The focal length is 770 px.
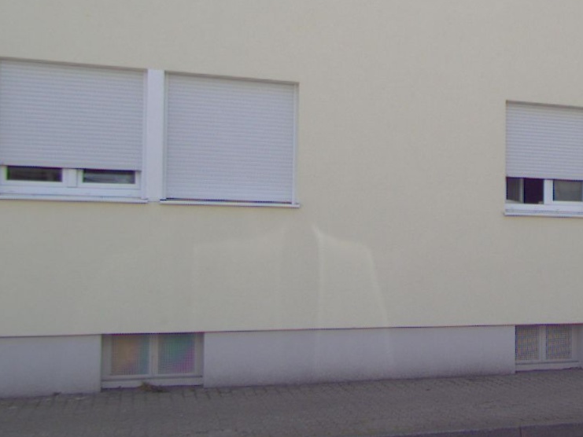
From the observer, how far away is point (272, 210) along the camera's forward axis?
27.3 feet

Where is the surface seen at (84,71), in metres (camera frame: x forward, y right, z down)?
(8.10, -1.97, -1.37)

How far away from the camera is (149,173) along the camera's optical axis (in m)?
8.10

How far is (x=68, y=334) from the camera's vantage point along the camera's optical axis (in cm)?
795

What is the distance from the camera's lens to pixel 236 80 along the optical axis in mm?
8369

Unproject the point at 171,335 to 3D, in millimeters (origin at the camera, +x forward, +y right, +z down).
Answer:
(8398, -1200, 1167)

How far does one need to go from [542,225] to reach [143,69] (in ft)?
15.3

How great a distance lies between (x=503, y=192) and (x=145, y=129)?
395 cm

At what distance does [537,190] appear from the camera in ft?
29.4

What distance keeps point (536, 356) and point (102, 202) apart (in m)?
4.93

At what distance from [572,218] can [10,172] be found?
19.7 feet

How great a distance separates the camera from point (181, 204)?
8172 mm

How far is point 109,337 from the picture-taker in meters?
8.23

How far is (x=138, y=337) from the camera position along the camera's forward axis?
8.30 metres

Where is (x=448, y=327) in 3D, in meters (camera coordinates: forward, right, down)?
(8.63, 1.78, 1.19)

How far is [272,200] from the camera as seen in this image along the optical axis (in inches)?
327

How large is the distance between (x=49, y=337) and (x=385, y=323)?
3.33 meters

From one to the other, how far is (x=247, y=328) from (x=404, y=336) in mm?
1714
